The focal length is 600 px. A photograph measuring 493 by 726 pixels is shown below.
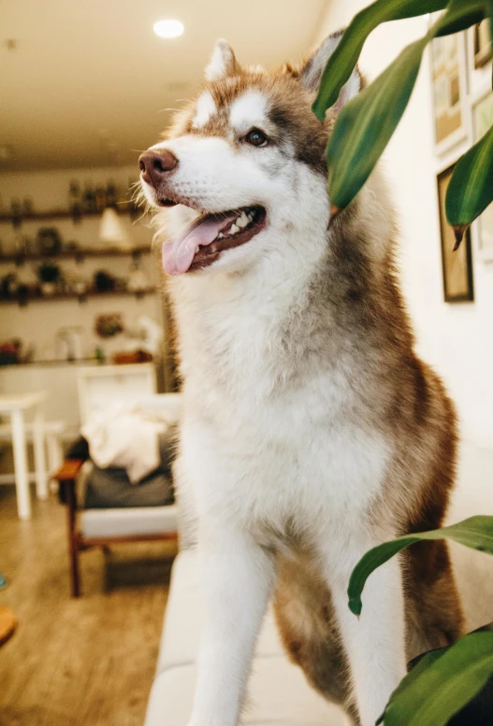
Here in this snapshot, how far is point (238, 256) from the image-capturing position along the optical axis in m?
0.96

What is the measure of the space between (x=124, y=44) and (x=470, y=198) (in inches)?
161

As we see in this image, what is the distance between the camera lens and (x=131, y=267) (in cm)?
773

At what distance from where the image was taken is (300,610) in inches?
45.4

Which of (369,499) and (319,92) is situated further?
(369,499)

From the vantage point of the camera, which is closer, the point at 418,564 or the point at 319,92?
the point at 319,92

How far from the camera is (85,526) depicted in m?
2.95

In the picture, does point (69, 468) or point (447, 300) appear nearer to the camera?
point (447, 300)

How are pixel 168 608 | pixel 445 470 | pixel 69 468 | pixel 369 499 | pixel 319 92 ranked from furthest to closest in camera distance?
1. pixel 69 468
2. pixel 168 608
3. pixel 445 470
4. pixel 369 499
5. pixel 319 92

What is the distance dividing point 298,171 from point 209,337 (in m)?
0.31

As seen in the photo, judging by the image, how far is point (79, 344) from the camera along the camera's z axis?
764cm

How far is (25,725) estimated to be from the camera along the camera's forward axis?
6.79ft

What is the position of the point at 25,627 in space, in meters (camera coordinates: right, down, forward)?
(-1.01, 1.21, 2.77)

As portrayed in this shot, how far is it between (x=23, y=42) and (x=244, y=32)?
1.42m

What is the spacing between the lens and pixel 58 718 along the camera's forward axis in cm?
211

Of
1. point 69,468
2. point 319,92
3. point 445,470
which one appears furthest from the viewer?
point 69,468

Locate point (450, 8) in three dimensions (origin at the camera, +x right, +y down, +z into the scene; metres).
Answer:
(0.16, -0.29, 0.49)

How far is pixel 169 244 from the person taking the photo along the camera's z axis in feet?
3.35

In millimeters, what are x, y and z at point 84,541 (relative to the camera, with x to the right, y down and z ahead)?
(-794, 877, 2961)

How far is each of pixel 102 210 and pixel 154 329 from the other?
178 centimetres

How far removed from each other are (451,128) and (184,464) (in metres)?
1.47

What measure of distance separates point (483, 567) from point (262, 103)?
3.14ft

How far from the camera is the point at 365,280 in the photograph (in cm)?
98
